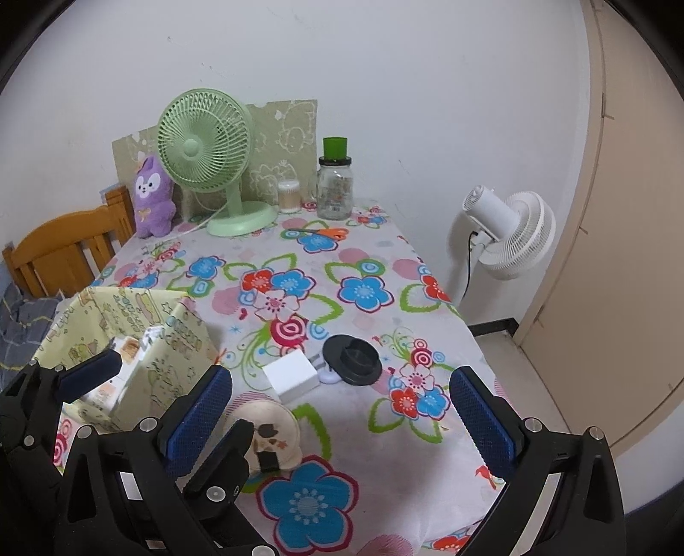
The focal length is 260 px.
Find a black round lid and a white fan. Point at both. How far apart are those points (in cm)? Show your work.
Black round lid: at (352, 358), depth ≈ 26.3 cm
White fan: at (516, 232), depth ≈ 58.2 cm
Difference in the image plane ≈ 51.8 cm
Depth difference = 58.2 - 26.3 = 31.9 cm
Total distance = sqrt(difference in the image plane^2 + depth difference^2) = sqrt(51.8^2 + 31.9^2) = 60.8 cm
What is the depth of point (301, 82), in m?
0.484
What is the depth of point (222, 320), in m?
0.332
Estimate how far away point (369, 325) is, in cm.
33.2
